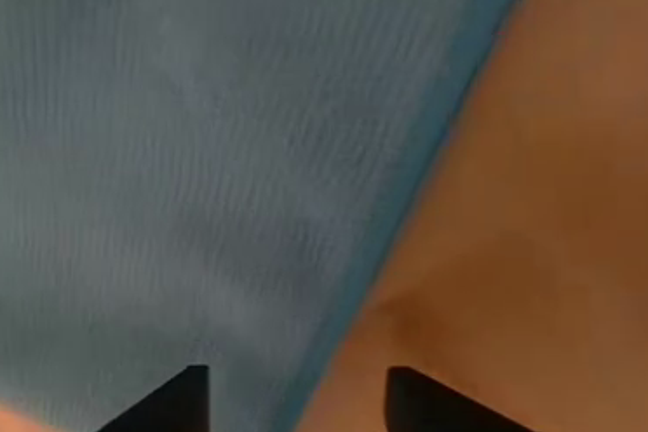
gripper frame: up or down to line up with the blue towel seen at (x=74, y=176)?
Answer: up
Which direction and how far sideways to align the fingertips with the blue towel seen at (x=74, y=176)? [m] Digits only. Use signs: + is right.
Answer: -0.049
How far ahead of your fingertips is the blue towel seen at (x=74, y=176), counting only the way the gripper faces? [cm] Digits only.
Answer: 2.3
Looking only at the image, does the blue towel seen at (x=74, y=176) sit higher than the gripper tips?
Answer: yes
